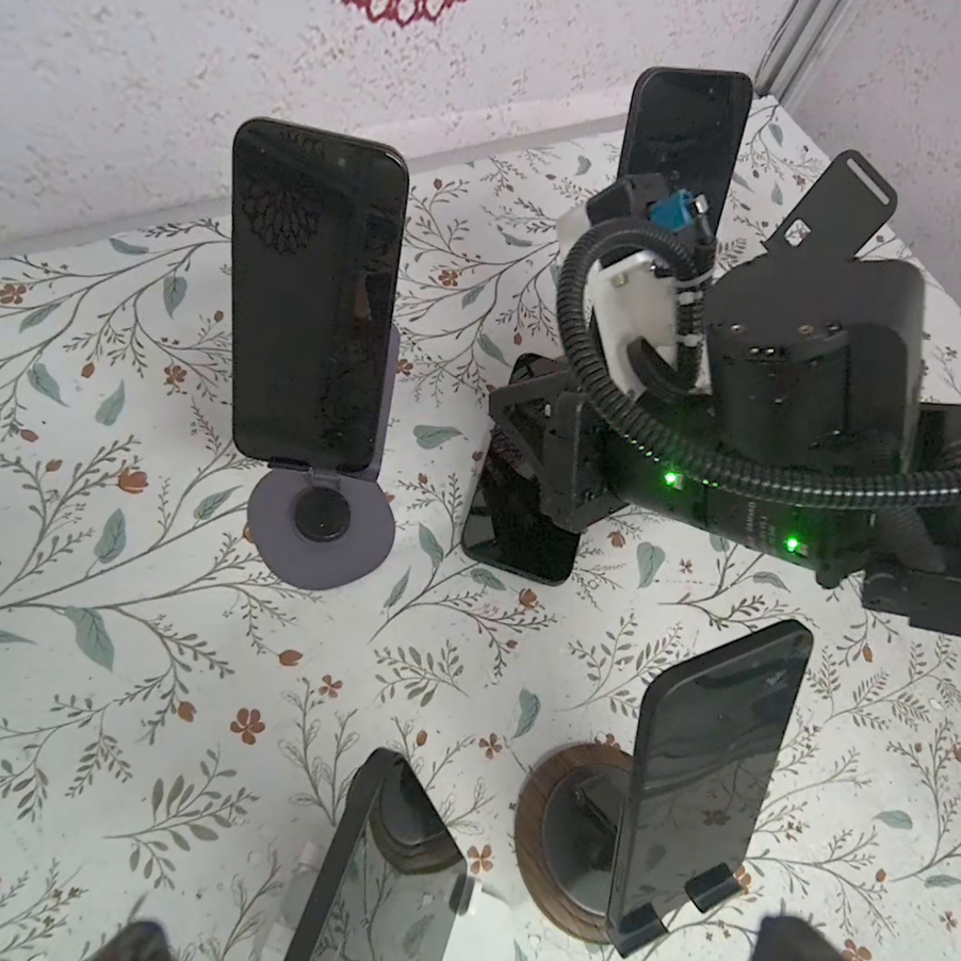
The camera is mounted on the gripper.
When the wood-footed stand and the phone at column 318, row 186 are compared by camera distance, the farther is the wood-footed stand.
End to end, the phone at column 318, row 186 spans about 144 mm.
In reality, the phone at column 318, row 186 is 69 mm wide.
